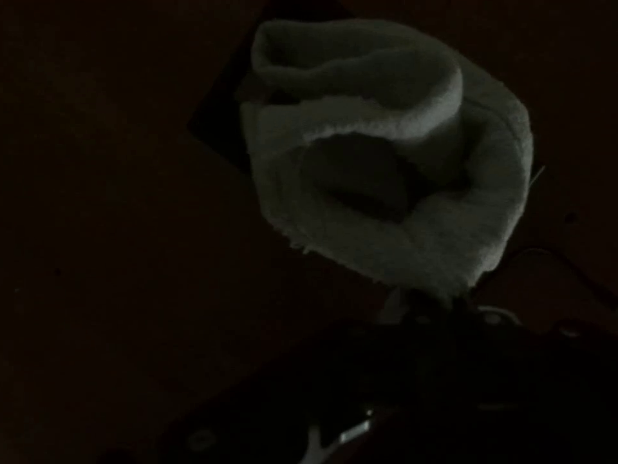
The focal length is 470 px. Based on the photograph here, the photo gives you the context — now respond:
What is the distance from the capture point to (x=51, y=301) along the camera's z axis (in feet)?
1.196

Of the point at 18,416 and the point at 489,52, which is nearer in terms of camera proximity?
the point at 489,52

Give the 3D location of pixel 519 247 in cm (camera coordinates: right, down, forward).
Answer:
(15.2, 1.1, 33.1)

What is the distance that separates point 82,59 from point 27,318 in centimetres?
19.3

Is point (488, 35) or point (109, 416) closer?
point (488, 35)

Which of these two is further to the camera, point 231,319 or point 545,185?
point 231,319

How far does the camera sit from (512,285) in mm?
335

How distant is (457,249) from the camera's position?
5.73 inches

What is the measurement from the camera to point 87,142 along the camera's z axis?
0.343 m

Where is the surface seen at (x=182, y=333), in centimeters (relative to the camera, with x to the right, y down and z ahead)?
(-9.4, 7.6, 36.0)

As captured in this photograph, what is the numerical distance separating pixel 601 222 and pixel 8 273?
431 mm

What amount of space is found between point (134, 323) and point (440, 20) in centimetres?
30.6

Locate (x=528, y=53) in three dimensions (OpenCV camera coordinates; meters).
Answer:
(0.148, -0.120, 0.309)

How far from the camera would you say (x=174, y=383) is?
36.7cm

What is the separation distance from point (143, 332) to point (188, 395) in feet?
0.194

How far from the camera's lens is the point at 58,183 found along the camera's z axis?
1.149 feet

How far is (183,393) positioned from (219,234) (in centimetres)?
12.6

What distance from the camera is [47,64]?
13.28 inches

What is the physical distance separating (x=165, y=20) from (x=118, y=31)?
0.109 feet

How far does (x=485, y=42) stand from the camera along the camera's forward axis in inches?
12.22

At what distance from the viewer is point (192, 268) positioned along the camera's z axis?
13.86 inches
